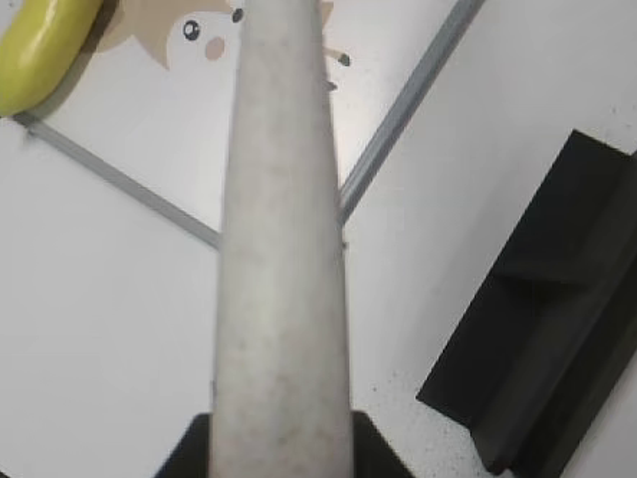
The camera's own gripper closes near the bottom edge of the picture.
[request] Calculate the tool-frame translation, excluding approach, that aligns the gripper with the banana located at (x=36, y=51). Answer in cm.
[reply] left 12.5 cm; up 4.6 cm
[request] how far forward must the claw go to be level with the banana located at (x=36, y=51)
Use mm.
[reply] 306 mm
